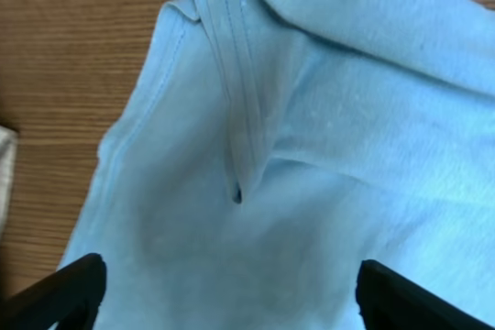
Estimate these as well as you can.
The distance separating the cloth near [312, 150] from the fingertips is 3.4in.
